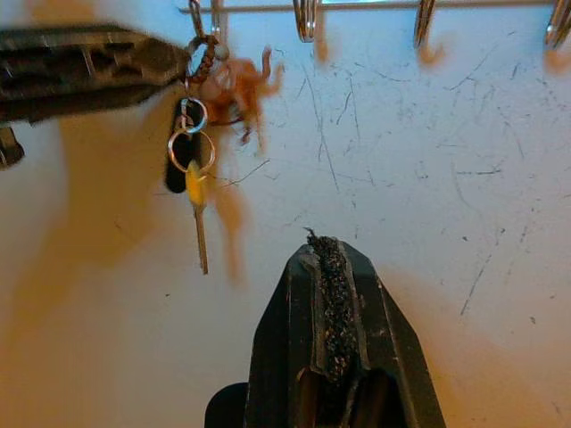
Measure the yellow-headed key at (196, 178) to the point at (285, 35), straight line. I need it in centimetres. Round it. 7 centimetres
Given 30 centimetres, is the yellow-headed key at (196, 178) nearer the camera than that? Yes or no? yes
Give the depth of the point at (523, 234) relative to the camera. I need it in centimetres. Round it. 12 centimetres
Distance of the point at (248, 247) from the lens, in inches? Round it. 6 inches
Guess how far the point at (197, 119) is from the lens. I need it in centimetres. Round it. 15 centimetres
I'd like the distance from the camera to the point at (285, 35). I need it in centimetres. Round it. 14 centimetres
